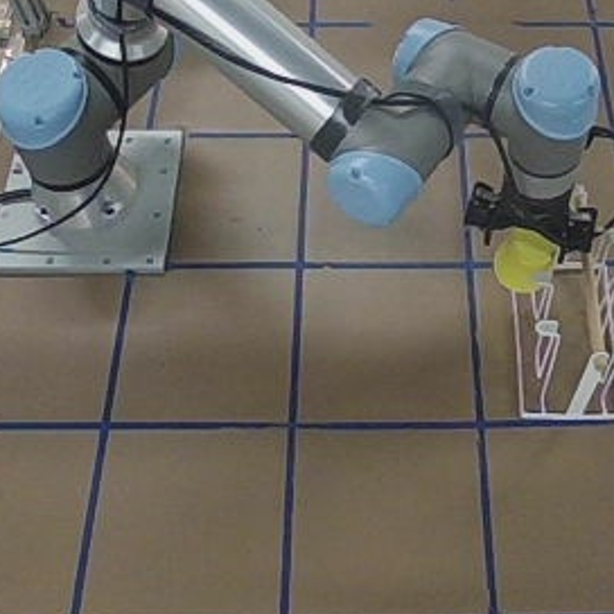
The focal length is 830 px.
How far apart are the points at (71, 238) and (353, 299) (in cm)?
41.4
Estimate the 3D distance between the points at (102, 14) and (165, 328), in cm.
40.5
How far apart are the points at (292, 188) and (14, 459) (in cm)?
53.3
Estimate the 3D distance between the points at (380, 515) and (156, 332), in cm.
39.2
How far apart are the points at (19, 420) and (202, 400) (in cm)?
23.2
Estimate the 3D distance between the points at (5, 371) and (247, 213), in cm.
39.3
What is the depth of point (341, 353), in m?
1.11
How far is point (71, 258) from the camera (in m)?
1.18
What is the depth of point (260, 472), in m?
1.03
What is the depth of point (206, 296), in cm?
115.7
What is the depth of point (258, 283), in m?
1.17
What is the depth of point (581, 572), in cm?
97.0
